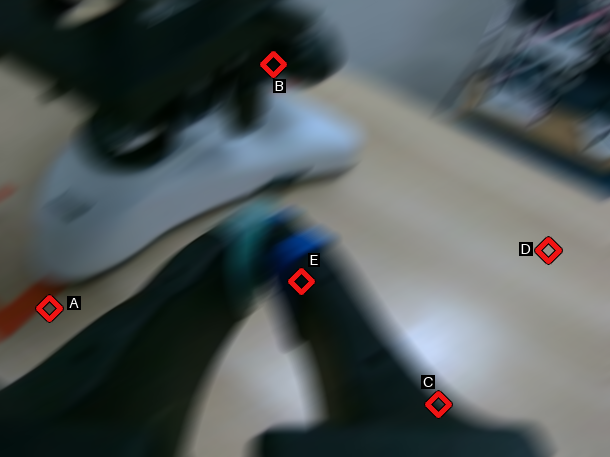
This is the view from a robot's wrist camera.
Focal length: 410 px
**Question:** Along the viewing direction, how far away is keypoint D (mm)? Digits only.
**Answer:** 421

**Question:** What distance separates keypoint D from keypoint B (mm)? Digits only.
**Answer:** 339

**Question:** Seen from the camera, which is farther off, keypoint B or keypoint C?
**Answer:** keypoint B

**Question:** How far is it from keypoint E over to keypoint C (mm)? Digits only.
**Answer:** 45

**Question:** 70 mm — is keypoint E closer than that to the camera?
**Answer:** No.

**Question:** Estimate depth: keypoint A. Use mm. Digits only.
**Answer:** 296

